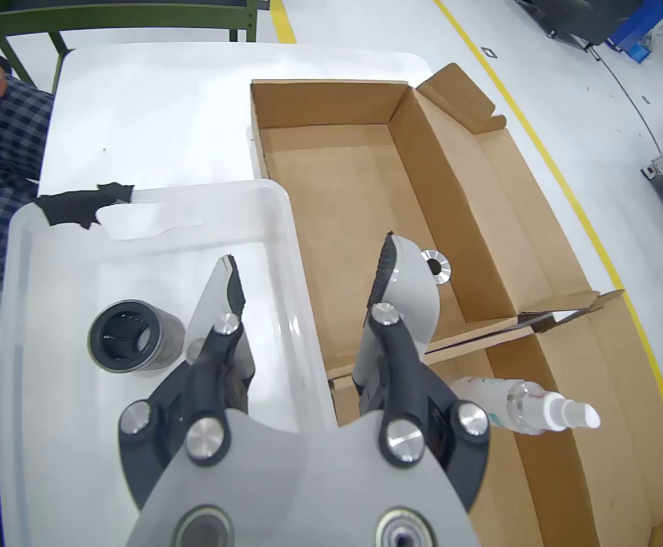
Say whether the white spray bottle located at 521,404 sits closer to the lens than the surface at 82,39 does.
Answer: yes
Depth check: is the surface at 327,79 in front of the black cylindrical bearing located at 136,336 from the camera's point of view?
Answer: no
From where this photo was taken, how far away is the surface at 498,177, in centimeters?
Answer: ~45.5 centimeters
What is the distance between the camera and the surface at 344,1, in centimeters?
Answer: ~161.6 centimeters
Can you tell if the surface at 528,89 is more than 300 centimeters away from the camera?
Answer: no
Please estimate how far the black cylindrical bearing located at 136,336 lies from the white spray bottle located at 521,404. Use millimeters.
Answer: ~314 millimeters
